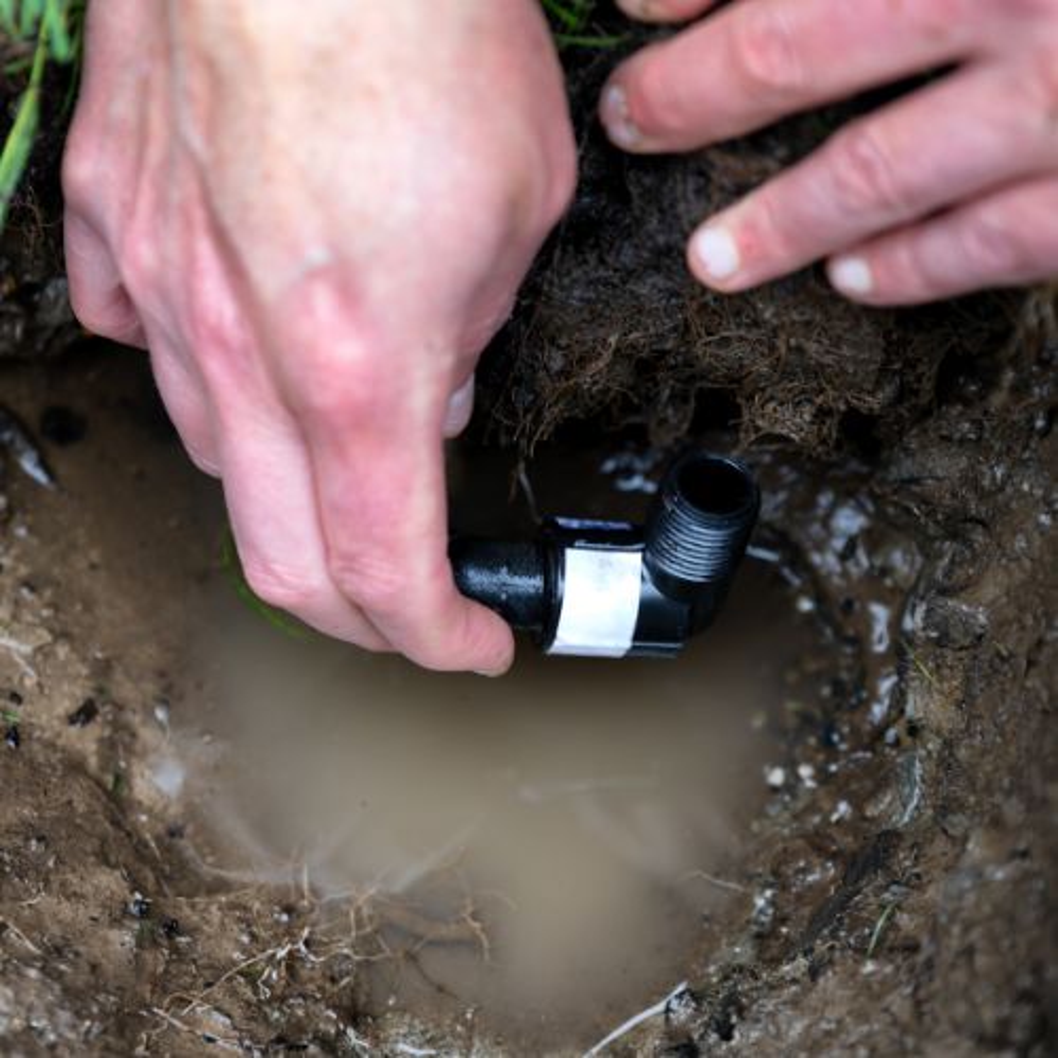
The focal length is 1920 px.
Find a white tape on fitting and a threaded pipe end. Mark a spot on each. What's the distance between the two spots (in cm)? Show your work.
White tape on fitting: at (599, 604), depth ≈ 38.4 cm
Threaded pipe end: at (701, 521), depth ≈ 36.7 cm
Gap across the image ≈ 2.5 cm
Depth gap = 38.4 - 36.7 = 1.7 cm
Total distance = sqrt(gap across the image^2 + depth gap^2) = sqrt(2.5^2 + 1.7^2) = 3.0 cm
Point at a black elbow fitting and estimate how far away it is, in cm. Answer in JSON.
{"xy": [623, 568], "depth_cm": 38.3}
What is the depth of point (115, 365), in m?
0.455
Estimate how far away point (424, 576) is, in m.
0.338
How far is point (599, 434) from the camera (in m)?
0.448
